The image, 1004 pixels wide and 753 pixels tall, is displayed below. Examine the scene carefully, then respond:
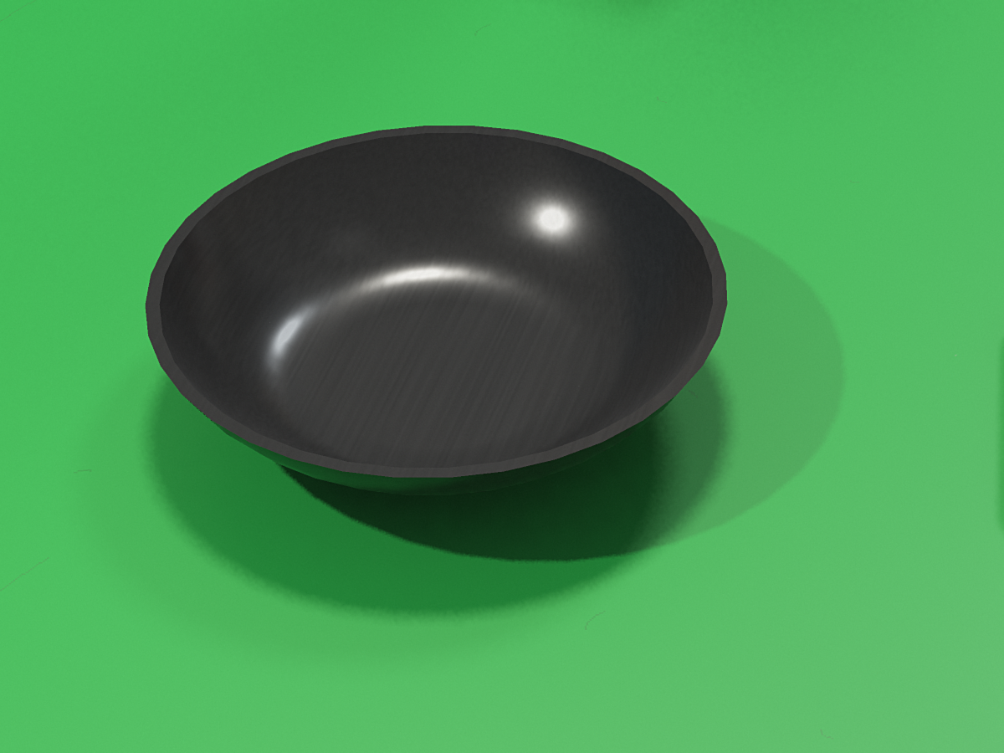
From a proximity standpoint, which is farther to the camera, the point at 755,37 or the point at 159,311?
the point at 755,37

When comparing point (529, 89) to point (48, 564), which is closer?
point (48, 564)

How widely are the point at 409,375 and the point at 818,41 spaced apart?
16.4 centimetres

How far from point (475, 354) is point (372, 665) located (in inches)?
3.66

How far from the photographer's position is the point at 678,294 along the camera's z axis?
2.270ft

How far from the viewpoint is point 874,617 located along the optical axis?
639mm

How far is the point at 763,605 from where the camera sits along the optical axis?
642mm

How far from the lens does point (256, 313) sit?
70.4cm

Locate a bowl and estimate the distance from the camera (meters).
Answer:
(436, 307), 0.713 meters

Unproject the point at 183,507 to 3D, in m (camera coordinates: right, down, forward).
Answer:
(-0.065, 0.027, 0.669)

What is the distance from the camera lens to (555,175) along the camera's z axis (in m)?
0.721

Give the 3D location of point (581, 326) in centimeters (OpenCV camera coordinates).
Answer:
(1.7, -1.1, 70.5)

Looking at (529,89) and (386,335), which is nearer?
(386,335)

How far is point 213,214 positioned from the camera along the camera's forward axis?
705 mm

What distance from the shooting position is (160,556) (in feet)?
2.158

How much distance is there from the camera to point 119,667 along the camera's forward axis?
63.3 centimetres

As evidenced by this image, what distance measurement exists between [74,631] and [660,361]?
0.440 ft

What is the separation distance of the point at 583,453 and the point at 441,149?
11.0 centimetres
